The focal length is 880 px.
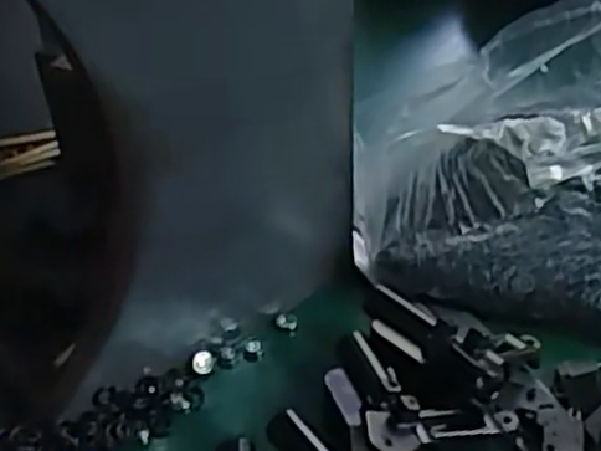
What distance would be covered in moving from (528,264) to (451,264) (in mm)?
45

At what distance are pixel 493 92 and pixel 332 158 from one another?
4.43 inches

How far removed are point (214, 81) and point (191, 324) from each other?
137 millimetres

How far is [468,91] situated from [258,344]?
7.32 inches

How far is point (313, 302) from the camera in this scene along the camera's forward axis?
52.5 centimetres

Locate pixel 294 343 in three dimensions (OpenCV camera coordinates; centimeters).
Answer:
(-0.3, 6.7, 51.0)

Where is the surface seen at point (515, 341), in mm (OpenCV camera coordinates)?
(114, 61, 461)

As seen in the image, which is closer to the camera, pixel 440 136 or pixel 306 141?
pixel 440 136

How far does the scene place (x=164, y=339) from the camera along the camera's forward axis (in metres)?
0.493

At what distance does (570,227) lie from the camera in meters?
0.518

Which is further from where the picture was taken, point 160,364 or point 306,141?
point 306,141

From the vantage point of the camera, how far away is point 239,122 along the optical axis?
0.526 meters

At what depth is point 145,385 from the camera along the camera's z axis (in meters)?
0.472

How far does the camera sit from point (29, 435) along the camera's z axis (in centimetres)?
44.2

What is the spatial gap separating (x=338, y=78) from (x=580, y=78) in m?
0.140

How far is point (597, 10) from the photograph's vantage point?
1.481 ft

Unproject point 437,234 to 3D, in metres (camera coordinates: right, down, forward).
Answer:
(0.082, 0.005, 0.524)

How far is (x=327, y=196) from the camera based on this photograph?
557 mm

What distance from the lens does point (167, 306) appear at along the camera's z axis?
1.689ft

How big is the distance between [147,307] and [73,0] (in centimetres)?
17.1
